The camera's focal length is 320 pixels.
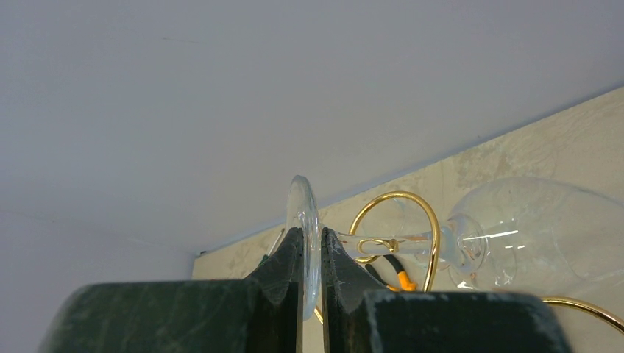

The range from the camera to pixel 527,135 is 0.471 meters.
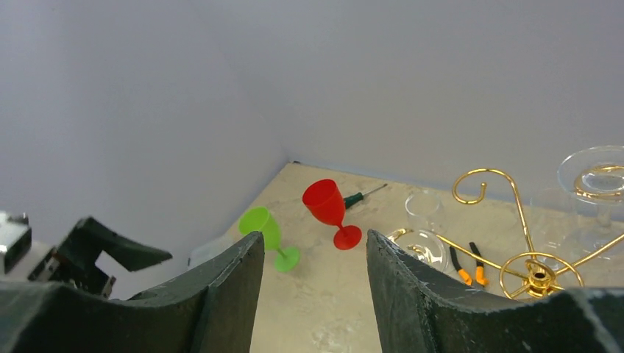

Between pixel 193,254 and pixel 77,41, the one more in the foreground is pixel 77,41.
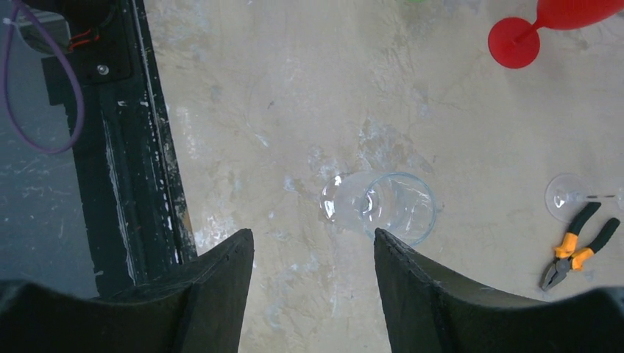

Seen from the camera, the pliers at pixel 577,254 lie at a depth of 0.432 meters.
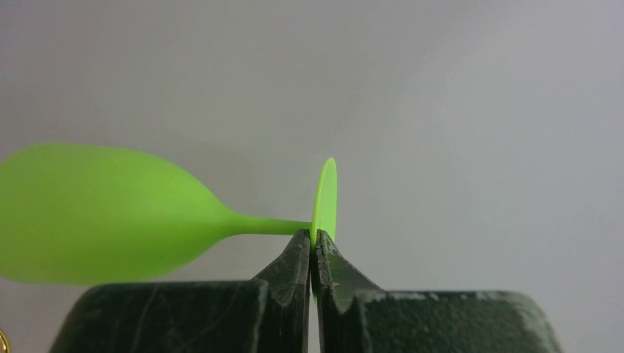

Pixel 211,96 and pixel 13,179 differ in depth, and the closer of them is pixel 13,179.
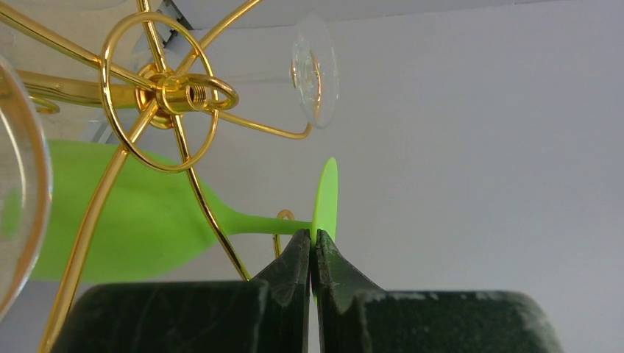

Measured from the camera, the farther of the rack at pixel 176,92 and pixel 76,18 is pixel 76,18.
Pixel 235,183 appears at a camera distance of 0.399 meters.
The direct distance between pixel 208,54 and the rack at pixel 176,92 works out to 0.481 meters.
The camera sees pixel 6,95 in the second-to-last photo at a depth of 0.342 meters.
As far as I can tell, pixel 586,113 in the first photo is 0.430 meters from the camera.
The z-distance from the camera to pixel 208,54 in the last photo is 0.539 meters.
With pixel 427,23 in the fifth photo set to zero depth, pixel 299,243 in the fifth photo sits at -0.336 meters.
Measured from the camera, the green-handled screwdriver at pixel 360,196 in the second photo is 0.871 meters away.
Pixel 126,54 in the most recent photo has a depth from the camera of 0.456 meters.
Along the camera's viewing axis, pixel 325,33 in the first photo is 0.337 meters out.
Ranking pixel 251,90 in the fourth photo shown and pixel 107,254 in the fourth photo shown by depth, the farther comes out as pixel 251,90 in the fourth photo shown.
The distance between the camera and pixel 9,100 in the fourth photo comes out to 0.342 meters.
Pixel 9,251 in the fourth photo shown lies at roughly 0.150 meters from the camera.
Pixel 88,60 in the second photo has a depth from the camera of 0.725 meters.
